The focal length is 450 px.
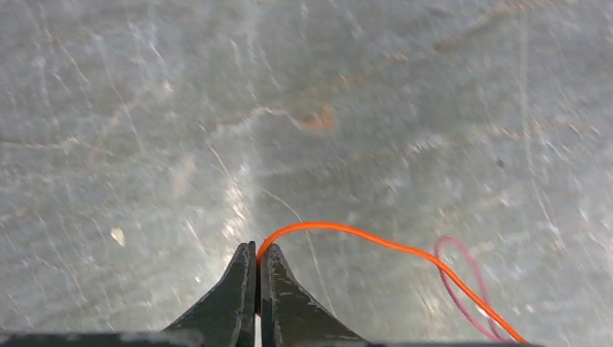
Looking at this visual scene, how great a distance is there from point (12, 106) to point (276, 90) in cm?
14.3

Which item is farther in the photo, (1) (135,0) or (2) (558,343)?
(2) (558,343)

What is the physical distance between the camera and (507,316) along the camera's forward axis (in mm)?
247

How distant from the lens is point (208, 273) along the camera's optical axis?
0.24 meters

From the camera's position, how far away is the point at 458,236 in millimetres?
243

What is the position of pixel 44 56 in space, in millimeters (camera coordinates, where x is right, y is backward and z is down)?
(-139, -226, -63)

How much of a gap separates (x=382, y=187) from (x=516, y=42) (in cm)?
9.8

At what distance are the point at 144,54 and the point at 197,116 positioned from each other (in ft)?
0.14

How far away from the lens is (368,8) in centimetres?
23.1

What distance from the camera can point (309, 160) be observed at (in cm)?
23.6

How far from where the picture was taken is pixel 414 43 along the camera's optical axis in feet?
0.77

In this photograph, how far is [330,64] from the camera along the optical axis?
9.16 inches

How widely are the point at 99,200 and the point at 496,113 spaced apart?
215 mm

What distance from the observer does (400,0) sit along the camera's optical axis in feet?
0.76

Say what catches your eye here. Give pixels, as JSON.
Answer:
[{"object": "thin orange wire", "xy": [358, 231]}]

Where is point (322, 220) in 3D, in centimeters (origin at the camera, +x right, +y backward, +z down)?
(0.8, -23.9, 2.6)
